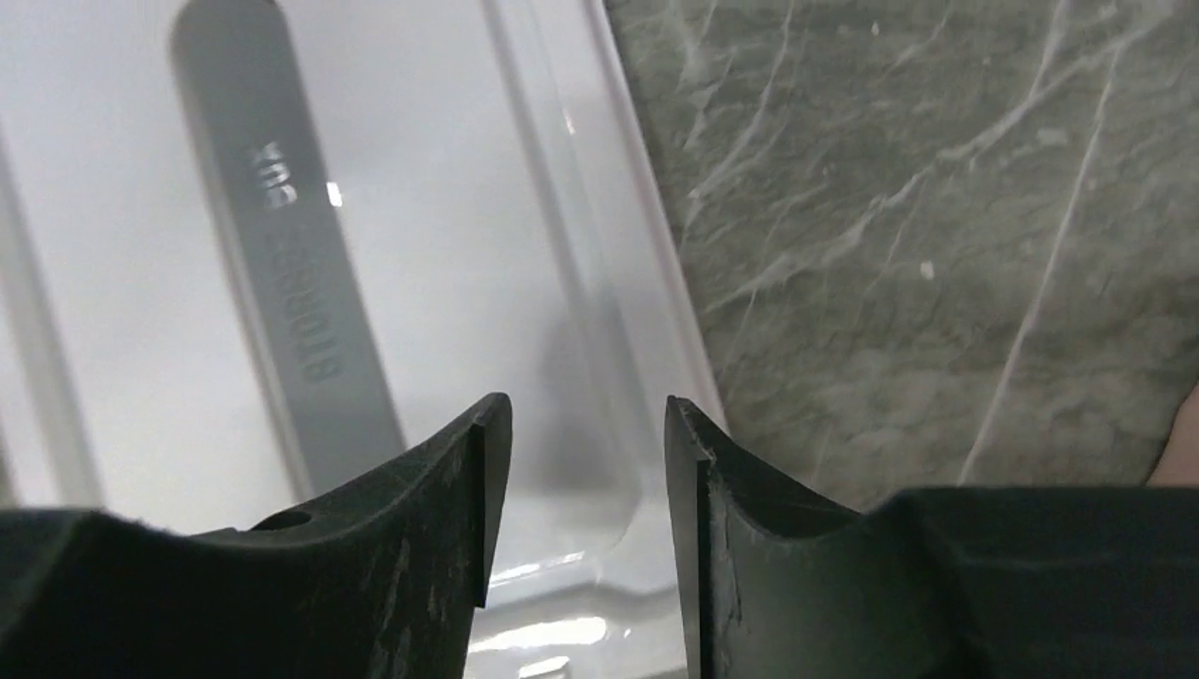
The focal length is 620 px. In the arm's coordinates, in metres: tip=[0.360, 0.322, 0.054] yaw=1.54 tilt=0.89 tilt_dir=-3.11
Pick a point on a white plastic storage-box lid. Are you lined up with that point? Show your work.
White plastic storage-box lid: pixel (492, 194)
Where the gripper would land if it went straight down: (604, 398)
Error right in the picture ≈ -0.035 m
Error up in the picture ≈ 0.065 m
Picture right, in the arm's axes = (cos(yaw), sin(yaw)) = (cos(1.54), sin(1.54)) = (0.031, 1.000)
Picture up, in the arm's axes = (-sin(yaw), cos(yaw)) = (-1.000, 0.031)
Move = error right × picture right + error up × picture up = -0.035 × (0.031, 1.000) + 0.065 × (-1.000, 0.031) = (-0.066, -0.033) m
Goal = tip + move = (0.360, 0.322) + (-0.066, -0.033) = (0.294, 0.289) m
Distance to move = √((-0.066)² + (-0.033)²) = 0.074 m
Lined up (within 0.02 m)? 0.074 ≥ 0.02, so no
